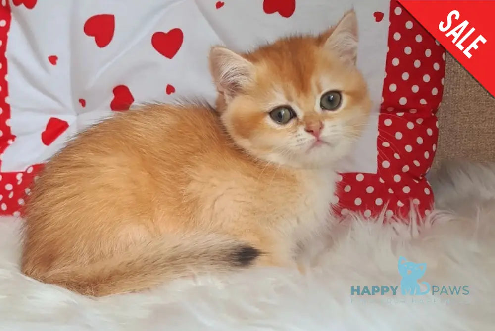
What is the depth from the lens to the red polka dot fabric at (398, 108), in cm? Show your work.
Edge pixels: (394, 0), (374, 216)
Actual size across the view: about 15.1 cm
Size in the image = sqrt((394 - 374)^2 + (216 - 0)^2) = 217 px
Focal length: about 890 px
Distance from the camera = focal length * actual size / size in the image = 890 * 15.1 / 217 = 61.9 cm
